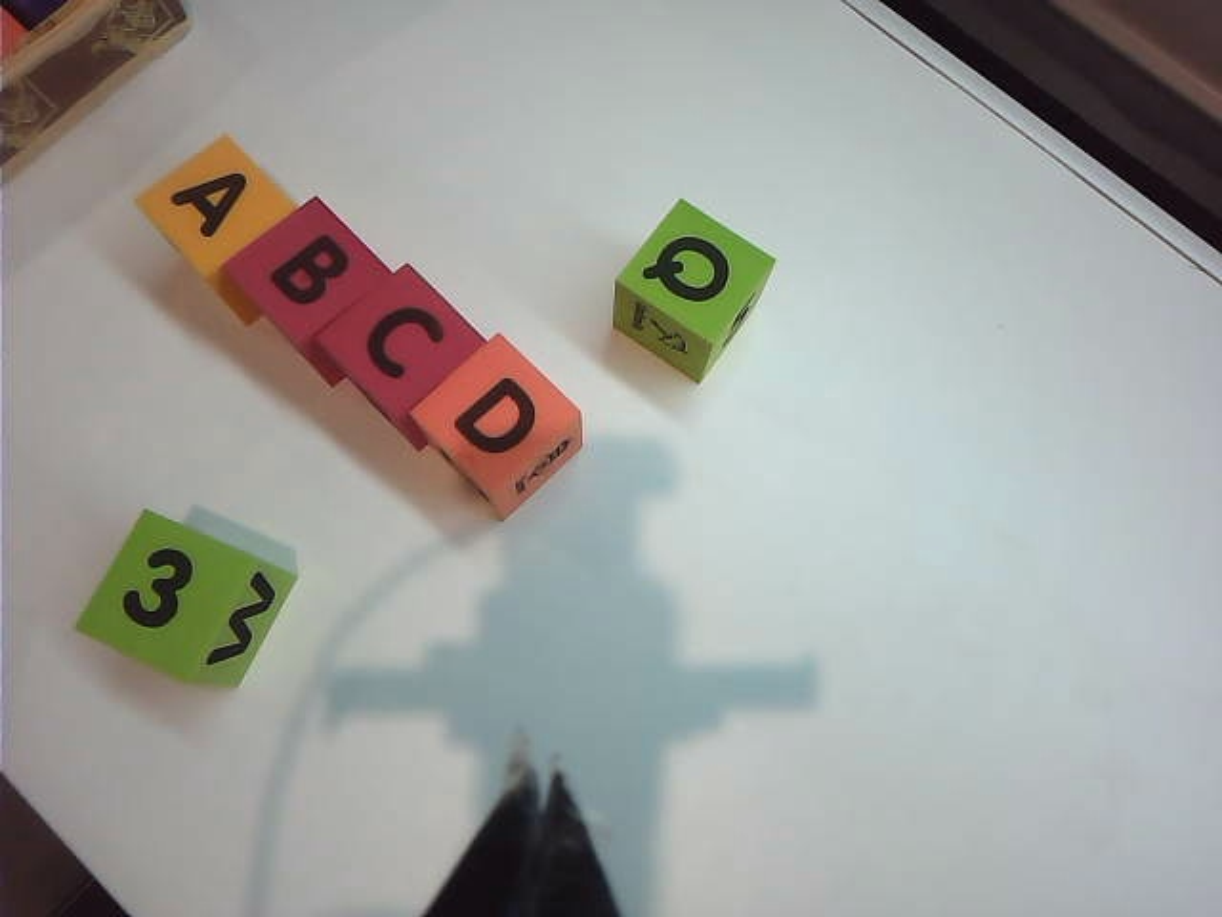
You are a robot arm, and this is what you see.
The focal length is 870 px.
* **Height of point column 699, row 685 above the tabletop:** 0.0 cm
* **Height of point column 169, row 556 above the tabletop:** 5.0 cm
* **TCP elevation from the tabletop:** 28.8 cm
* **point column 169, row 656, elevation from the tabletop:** 5.0 cm
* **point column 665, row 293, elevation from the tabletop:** 5.0 cm
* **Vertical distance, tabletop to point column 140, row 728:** 0.0 cm
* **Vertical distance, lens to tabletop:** 39.1 cm
